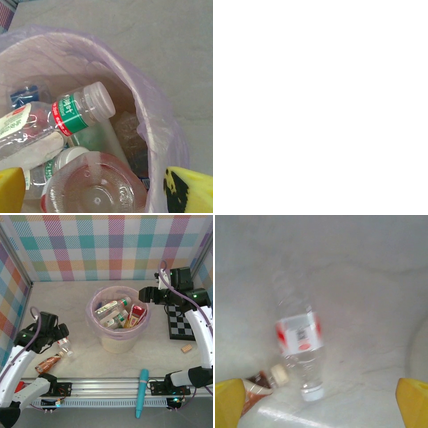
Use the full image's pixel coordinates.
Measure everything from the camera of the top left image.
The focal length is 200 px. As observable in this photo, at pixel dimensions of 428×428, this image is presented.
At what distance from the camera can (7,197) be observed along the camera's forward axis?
7.5cm

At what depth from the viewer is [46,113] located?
8.18 inches

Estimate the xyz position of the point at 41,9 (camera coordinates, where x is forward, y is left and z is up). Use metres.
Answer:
(0.706, 0.237, 0.353)

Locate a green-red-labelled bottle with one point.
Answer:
(68, 115)

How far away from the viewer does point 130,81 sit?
146mm

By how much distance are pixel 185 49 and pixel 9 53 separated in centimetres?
36.4

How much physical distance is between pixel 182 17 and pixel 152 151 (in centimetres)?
43.6

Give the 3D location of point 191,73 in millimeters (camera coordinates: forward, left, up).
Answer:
(428, -176, 69)

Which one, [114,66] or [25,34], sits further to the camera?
[25,34]

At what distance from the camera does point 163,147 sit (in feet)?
0.432

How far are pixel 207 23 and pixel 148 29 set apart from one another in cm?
12.6

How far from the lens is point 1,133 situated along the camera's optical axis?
8.12 inches

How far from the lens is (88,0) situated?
24.20 inches

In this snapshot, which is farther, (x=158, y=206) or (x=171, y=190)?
(x=158, y=206)

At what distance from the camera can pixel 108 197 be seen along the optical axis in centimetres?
13.9

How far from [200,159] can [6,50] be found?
36.6 cm

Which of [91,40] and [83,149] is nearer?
[91,40]

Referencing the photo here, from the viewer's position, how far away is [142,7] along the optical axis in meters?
0.522
